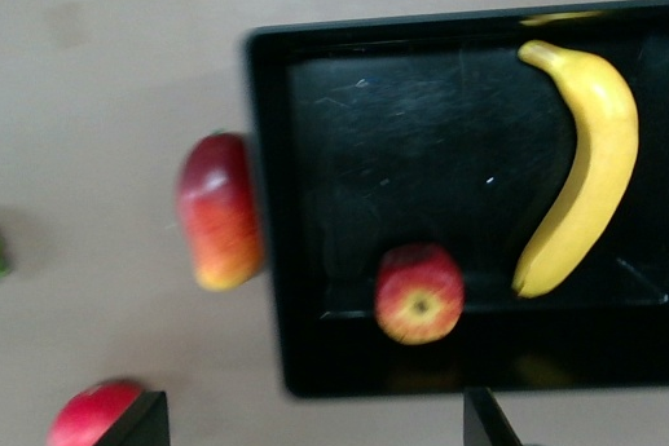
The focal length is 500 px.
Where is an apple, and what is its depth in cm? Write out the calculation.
Position in the image: (421, 292)
Edges: (419, 243), (419, 344)
Apparent size = 344 - 243 = 101 px
Real size ≈ 7.3 cm
Distance from the camera = focal length · real size / apparent size = 500 · 7.3 / 101 = 36.1 cm
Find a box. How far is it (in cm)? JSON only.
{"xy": [373, 142], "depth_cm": 38.6}
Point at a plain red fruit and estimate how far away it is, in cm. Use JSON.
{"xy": [92, 416], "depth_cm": 41.0}
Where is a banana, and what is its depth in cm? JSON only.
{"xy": [586, 167], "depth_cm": 35.6}
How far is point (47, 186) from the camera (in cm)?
40.8
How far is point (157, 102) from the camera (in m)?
0.385
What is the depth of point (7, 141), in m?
0.398
